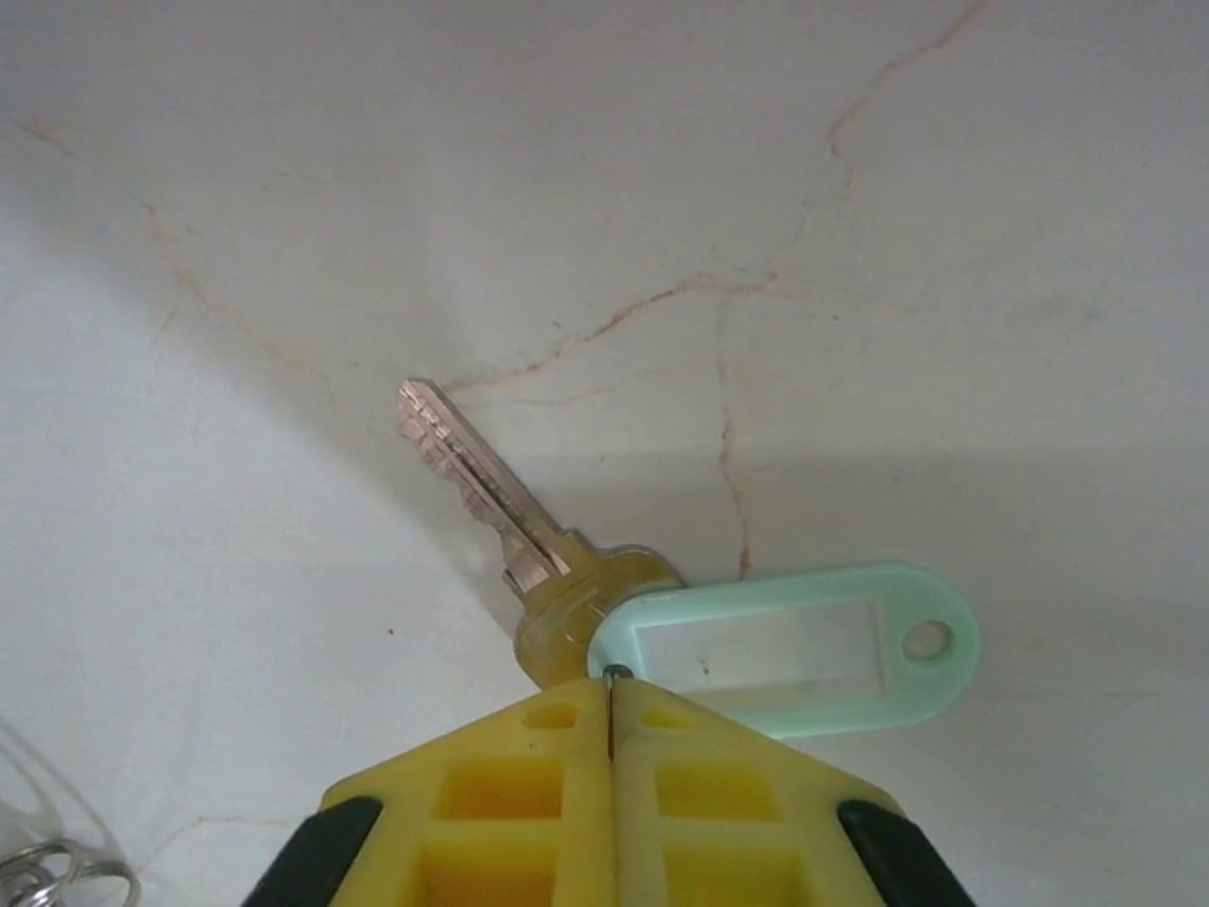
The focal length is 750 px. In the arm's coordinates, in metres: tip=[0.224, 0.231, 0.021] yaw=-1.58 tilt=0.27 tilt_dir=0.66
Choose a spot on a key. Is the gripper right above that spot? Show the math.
Key: at (484, 494)
Spot straight below the gripper: (618, 693)
Error right in the picture ≈ -0.019 m
Error up in the picture ≈ 0.026 m
Picture right, in the arm's axes = (cos(yaw), sin(yaw)) = (cos(-1.58), sin(-1.58)) = (-0.009, -1.000)
Picture up, in the arm's axes = (-sin(yaw), cos(yaw)) = (1.000, -0.009)
Move = error right * picture right + error up * picture up = -0.019 * (-0.009, -1.000) + 0.026 * (1.000, -0.009) = (0.026, 0.019) m
Goal = tip + move = (0.224, 0.231) + (0.026, 0.019) = (0.250, 0.250) m
Distance to move = sqrt(0.026^2 + 0.019^2) = 0.032 m
Lined up (within 0.02 m)? 0.032 >= 0.02, so no
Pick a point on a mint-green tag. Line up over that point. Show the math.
Mint-green tag: at (803, 645)
Spot straight below the gripper: (618, 693)
Error right in the picture ≈ 0.023 m
Error up in the picture ≈ 0.008 m
Picture right, in the arm's axes = (cos(yaw), sin(yaw)) = (cos(-1.58), sin(-1.58)) = (-0.009, -1.000)
Picture up, in the arm's axes = (-sin(yaw), cos(yaw)) = (1.000, -0.009)
Move = error right * picture right + error up * picture up = 0.023 * (-0.009, -1.000) + 0.008 * (1.000, -0.009) = (0.008, -0.023) m
Goal = tip + move = (0.224, 0.231) + (0.008, -0.023) = (0.232, 0.208) m
Distance to move = sqrt(0.008^2 + (-0.023)^2) = 0.024 m
Already lined up (within 0.02 m)? 0.024 >= 0.02, so no
